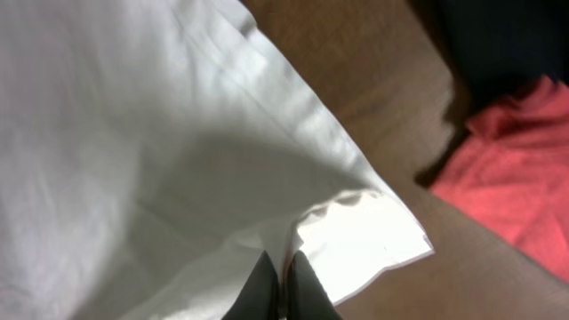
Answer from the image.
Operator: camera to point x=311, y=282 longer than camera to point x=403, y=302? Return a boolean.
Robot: False
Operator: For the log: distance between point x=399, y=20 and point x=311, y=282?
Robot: About 15.4 cm.
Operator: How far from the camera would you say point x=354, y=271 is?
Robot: About 21.2 cm.
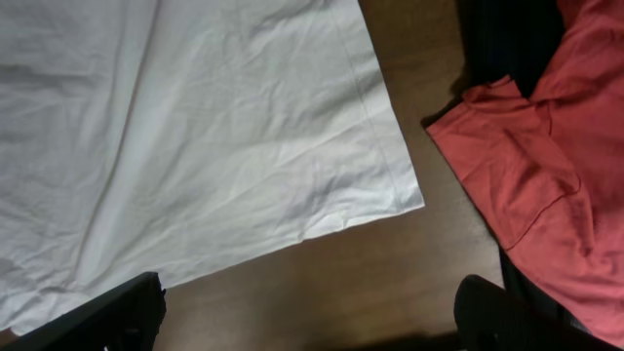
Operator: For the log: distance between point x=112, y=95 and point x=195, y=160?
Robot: About 12.0 cm.
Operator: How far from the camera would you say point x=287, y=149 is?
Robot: About 35.0 cm.
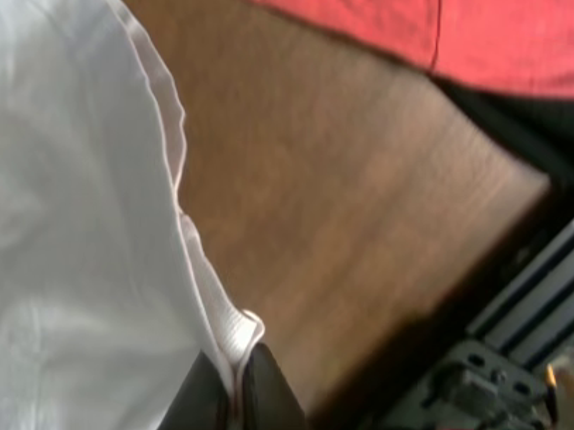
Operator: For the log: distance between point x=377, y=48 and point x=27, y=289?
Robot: About 21.5 cm.
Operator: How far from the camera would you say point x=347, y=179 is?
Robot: About 25.6 cm.
